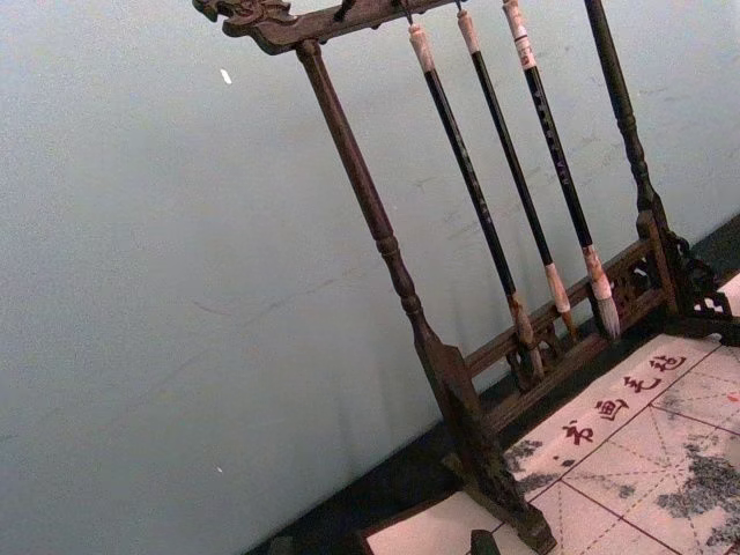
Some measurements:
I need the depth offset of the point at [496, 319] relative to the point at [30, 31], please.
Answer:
0.147 meters behind.
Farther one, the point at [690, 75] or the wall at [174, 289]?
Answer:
The point at [690, 75] is deeper.
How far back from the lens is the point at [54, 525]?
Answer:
It's 0.314 meters away.
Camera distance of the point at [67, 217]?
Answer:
Roughly 0.296 meters from the viewpoint.
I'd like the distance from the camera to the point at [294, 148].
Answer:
Roughly 0.341 meters from the viewpoint.
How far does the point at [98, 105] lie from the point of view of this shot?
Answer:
The camera is 0.294 meters from the point at [98, 105].
